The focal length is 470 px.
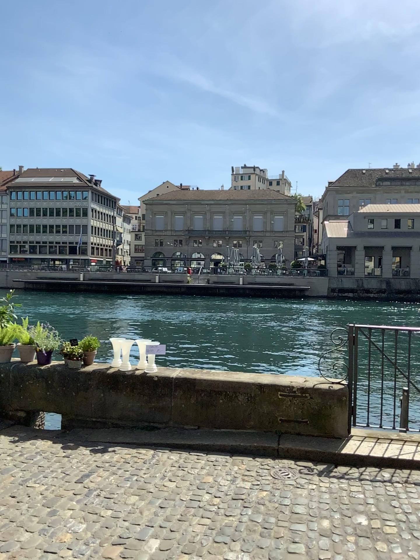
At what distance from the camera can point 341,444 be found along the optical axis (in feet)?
13.9

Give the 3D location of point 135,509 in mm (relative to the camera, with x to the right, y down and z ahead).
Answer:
(-490, 1507, 3037)

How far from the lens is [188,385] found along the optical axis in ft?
15.2

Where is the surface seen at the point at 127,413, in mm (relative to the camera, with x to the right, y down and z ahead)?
(-854, 1373, 4738)

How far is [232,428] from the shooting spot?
4508 millimetres

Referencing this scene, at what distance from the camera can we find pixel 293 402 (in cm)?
443

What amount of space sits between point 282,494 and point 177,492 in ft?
2.42

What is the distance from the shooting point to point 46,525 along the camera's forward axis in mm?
2797

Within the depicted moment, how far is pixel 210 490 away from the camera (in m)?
3.32

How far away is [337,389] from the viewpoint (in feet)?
14.4

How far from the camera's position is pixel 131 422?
15.5ft

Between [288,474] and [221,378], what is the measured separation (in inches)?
49.0

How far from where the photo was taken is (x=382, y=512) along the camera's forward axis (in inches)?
119

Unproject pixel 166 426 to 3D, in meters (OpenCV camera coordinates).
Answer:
(-0.45, 1.48, 4.65)
